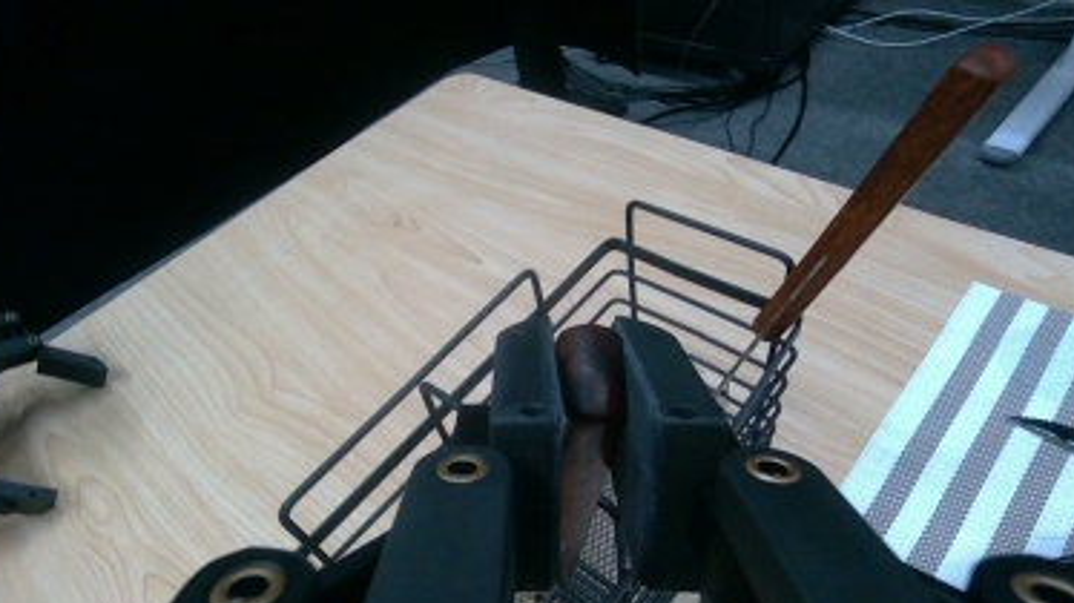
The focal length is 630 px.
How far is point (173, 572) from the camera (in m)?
0.333
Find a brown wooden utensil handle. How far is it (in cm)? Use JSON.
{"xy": [983, 70], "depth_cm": 12.8}
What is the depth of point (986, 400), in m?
0.311
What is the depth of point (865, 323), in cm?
35.5
